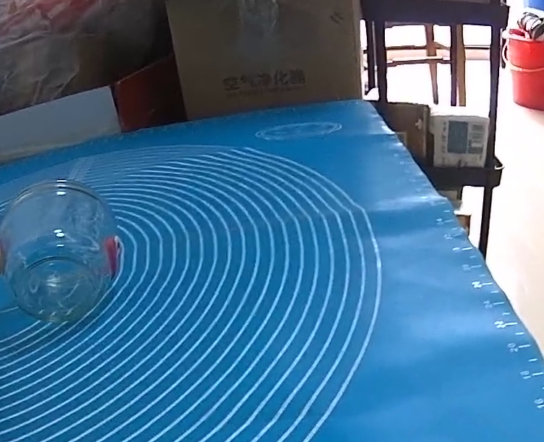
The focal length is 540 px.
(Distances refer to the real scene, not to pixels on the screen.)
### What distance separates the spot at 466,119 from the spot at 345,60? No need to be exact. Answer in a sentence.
The spot at 345,60 lies at a distance from the spot at 466,119 of about 200mm.

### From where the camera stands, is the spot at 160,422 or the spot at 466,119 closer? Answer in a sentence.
Out of the spot at 160,422 and the spot at 466,119, closest to the camera is the spot at 160,422.

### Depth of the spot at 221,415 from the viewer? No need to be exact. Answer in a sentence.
The range from the camera to the spot at 221,415 is 234mm.

